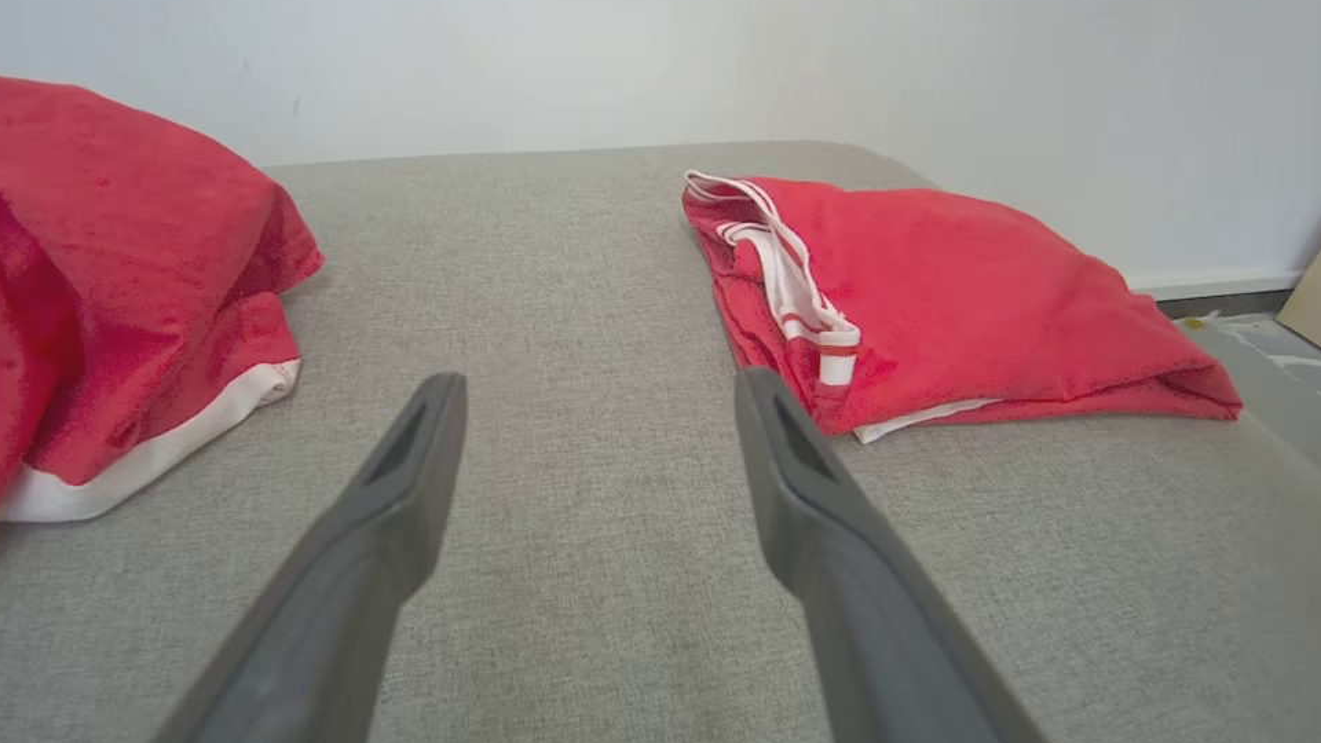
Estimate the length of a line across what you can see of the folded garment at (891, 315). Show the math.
Real size ~ 19.1 cm
Endpoints: (717, 302), (1185, 337)
Apparent size = sqrt((1185 - 717)**2 + (337 - 302)**2) = 469 px
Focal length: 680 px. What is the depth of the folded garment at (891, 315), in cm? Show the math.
Distance = focal length * real size / apparent size = 680 * 19.1 / 469 = 27.7 cm
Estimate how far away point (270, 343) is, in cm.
24.9
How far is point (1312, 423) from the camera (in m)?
0.773
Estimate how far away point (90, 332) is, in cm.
20.2
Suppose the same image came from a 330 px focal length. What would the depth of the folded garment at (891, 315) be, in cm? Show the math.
Distance = focal length * real size / apparent size = 330 * 19.1 / 469 = 13.4 cm
